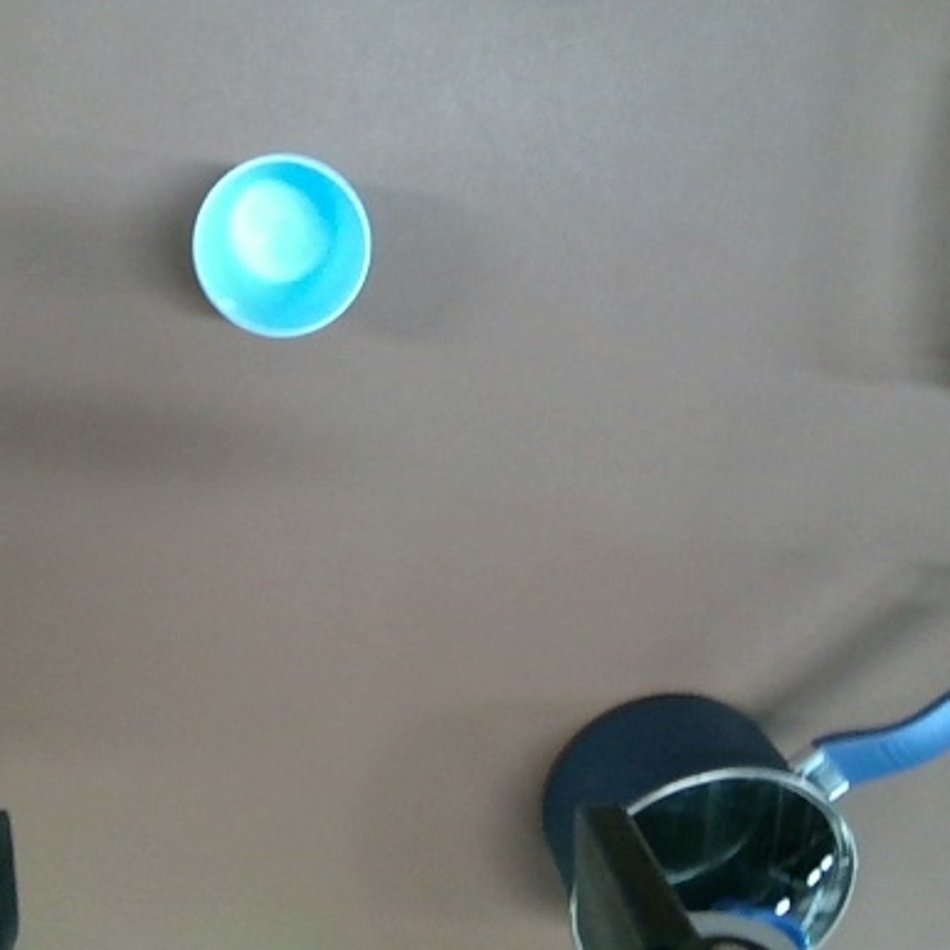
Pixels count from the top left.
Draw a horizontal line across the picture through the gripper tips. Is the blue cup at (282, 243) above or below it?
above
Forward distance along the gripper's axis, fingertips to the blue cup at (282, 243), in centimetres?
33.0
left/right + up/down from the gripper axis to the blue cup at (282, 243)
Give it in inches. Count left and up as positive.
[+1.0, +5.3]
